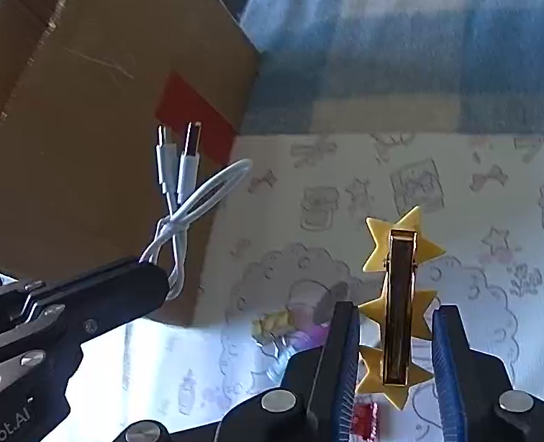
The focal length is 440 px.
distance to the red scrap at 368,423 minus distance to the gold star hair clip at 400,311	16.5 cm
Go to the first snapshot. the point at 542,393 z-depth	23.4 cm
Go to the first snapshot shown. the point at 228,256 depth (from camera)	38.5 cm
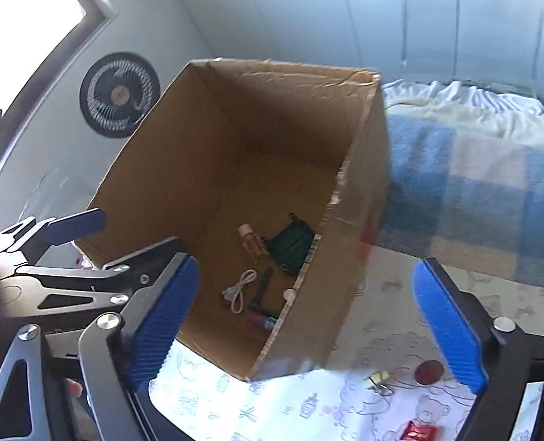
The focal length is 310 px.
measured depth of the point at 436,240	38.1 cm
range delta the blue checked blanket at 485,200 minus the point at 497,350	30.5 cm
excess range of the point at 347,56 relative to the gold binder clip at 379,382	88.0 cm
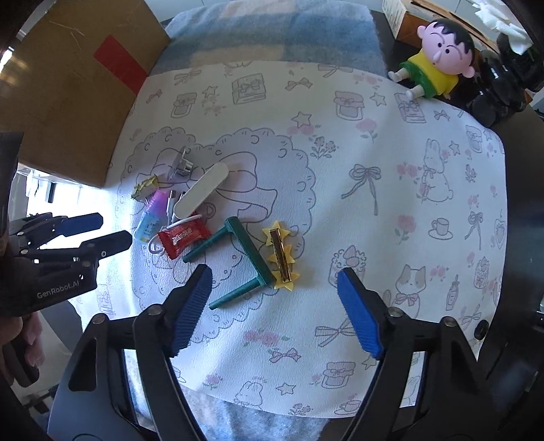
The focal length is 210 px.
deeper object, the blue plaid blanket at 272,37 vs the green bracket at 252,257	the blue plaid blanket
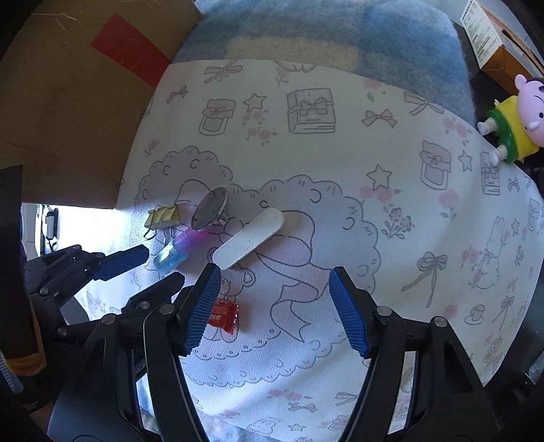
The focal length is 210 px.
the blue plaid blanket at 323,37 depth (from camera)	14.5 cm
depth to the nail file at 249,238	14.7 cm
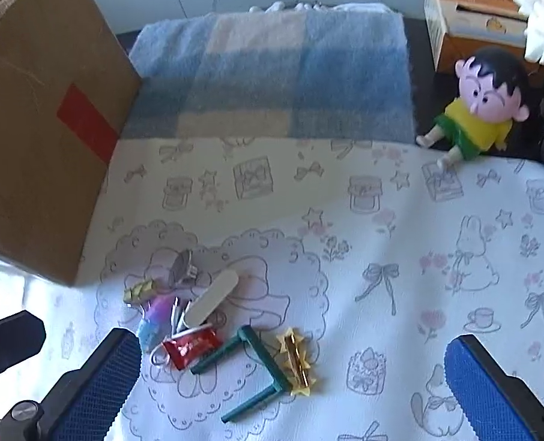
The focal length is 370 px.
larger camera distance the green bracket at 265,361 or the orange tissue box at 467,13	the orange tissue box
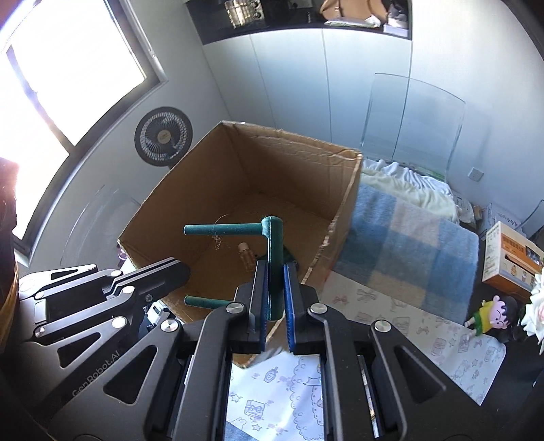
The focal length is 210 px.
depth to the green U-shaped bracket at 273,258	12.1 cm
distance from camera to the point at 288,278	10.5 cm
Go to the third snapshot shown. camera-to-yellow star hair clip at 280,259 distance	16.8 cm
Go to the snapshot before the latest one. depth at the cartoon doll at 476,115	29.6 cm
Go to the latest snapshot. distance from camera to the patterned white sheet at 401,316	31.1 cm
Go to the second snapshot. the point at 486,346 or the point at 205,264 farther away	the point at 205,264
